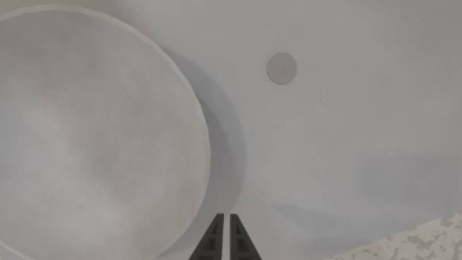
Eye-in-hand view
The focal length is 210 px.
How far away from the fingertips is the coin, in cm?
11.5

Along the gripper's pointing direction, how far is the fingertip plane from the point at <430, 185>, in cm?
6.1

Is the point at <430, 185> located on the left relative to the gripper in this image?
No.

